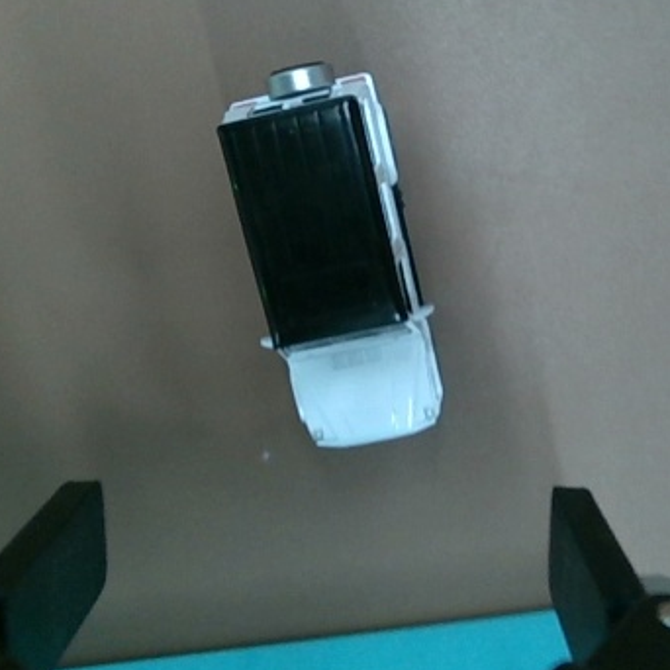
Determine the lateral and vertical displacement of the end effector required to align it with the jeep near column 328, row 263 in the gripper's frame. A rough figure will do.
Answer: 6 millimeters left, then 42 millimeters up
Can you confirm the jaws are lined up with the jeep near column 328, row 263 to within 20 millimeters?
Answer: nope
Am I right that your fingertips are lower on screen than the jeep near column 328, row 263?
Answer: yep
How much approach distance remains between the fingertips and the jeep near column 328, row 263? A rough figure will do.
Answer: 72 millimeters
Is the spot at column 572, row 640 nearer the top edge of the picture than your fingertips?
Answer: nope
